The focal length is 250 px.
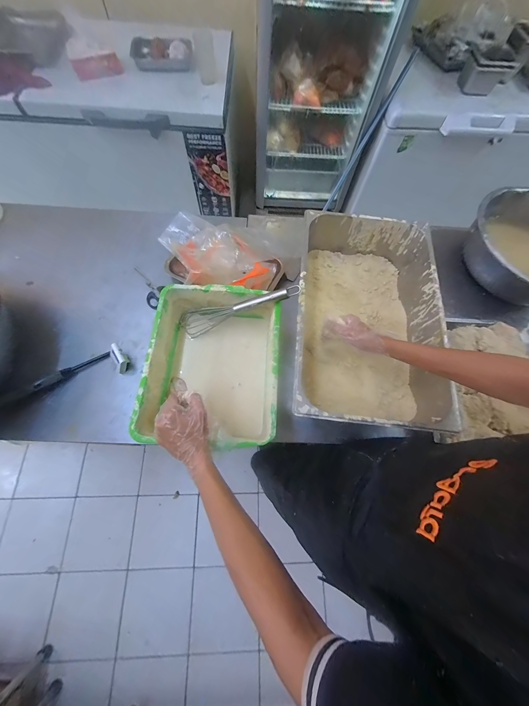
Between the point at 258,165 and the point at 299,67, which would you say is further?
the point at 258,165

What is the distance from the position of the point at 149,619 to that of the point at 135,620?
0.060 meters

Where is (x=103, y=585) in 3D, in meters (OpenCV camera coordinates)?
(-0.737, 1.062, 1.133)

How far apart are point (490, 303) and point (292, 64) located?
1192mm

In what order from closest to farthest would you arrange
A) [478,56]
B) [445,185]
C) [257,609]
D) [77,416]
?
[257,609], [77,416], [478,56], [445,185]

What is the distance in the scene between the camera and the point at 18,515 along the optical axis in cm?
111.8

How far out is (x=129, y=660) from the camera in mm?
931

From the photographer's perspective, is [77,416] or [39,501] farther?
[39,501]

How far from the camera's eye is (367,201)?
1.302 metres

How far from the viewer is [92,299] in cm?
67.6

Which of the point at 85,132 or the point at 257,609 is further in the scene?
the point at 85,132

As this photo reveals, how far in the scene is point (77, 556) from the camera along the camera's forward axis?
41.20 inches

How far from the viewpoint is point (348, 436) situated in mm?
583

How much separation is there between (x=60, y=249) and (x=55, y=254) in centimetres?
1.9

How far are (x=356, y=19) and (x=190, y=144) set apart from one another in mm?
720

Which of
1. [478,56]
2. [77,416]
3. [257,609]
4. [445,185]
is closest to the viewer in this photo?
[257,609]

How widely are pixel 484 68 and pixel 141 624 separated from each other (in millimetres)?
2592

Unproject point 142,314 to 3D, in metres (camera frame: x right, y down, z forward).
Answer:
(-0.326, -0.104, 0.665)

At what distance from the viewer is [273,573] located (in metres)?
0.274

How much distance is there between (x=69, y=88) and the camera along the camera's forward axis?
1.000m

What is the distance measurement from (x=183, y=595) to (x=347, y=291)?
5.296 ft

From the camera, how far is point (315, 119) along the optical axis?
116.2 cm

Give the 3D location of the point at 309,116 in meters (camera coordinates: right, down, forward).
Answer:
(0.209, -1.102, 1.157)
